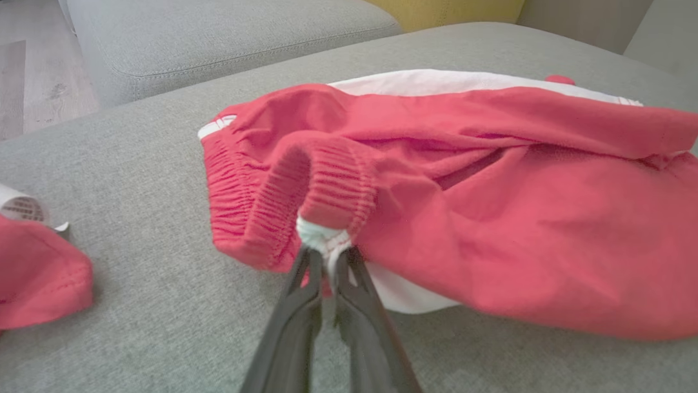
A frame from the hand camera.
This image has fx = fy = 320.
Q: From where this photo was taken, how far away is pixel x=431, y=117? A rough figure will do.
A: 20 cm.
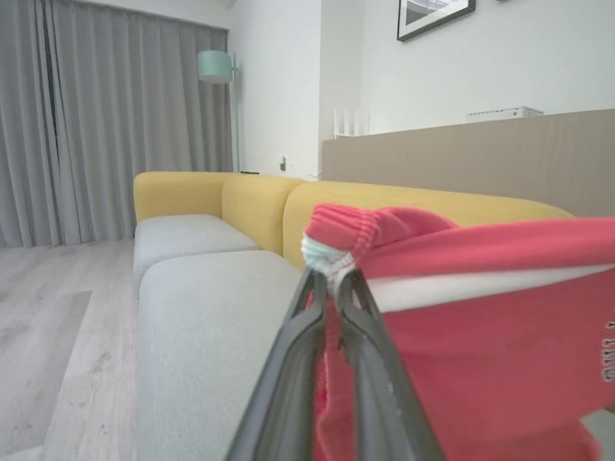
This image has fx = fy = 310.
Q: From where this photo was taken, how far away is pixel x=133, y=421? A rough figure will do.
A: 89 cm.
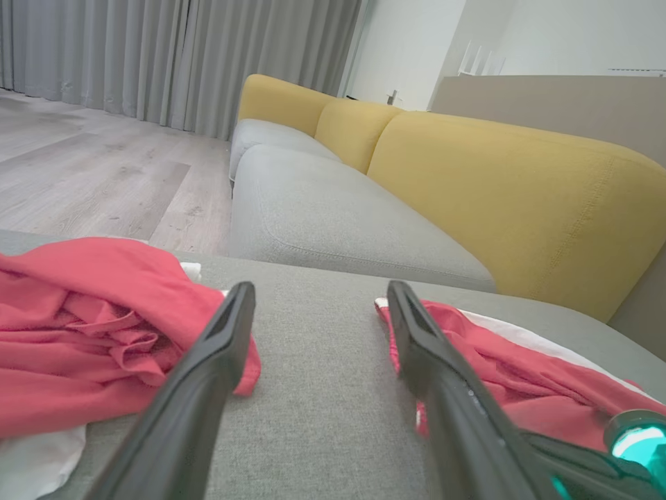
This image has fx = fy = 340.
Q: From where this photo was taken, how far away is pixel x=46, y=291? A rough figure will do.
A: 17 cm.
